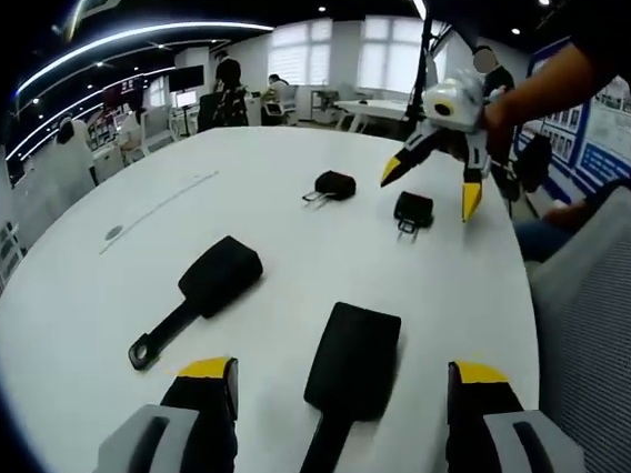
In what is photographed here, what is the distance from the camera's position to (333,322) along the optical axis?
0.148 meters

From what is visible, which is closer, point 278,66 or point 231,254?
point 231,254

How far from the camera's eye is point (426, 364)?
0.142m

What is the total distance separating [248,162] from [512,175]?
1.669 meters

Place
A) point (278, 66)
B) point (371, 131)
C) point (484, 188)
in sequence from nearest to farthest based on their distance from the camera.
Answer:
point (484, 188) → point (371, 131) → point (278, 66)

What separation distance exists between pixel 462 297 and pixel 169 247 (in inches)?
13.63

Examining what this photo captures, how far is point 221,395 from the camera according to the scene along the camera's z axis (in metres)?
0.070

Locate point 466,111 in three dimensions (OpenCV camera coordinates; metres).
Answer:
(0.179, -0.160, 0.217)

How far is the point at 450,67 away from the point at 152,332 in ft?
13.297

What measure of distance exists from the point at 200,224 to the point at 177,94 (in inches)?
143.27

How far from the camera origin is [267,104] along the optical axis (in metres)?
3.441

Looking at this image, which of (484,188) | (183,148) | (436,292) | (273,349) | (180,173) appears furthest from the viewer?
(183,148)

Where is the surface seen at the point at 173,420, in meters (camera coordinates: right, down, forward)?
(-0.051, 0.060, 0.051)

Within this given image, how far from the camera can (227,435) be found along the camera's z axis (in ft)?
0.179

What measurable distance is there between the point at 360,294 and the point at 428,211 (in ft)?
0.506

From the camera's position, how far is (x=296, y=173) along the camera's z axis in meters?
0.427

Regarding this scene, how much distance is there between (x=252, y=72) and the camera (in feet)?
13.260

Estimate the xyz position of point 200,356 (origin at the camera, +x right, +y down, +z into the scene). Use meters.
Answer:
(-0.095, 0.093, 0.154)

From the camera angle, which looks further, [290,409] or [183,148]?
[183,148]

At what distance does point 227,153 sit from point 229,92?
7.896ft

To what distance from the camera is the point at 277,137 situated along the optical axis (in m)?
0.686

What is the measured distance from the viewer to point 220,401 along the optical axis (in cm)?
6.7

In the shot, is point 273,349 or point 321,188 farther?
point 321,188
